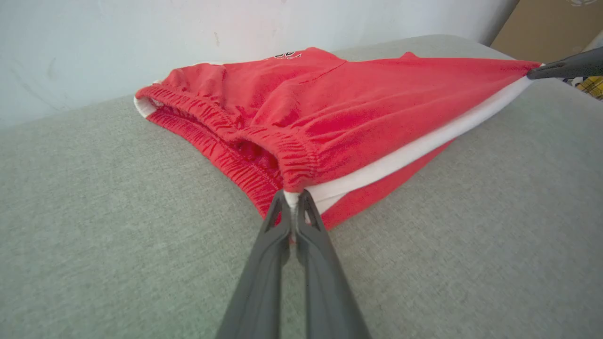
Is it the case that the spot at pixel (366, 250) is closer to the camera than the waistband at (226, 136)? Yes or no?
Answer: Yes.
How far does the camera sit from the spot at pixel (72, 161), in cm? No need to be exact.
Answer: Approximately 17 centimetres.
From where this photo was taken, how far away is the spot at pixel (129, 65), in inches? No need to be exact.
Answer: Approximately 13 inches.
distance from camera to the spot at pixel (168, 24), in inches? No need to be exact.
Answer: Approximately 13 inches.
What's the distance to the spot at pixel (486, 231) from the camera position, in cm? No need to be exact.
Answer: Approximately 15 centimetres.
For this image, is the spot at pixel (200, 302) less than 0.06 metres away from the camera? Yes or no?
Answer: No.
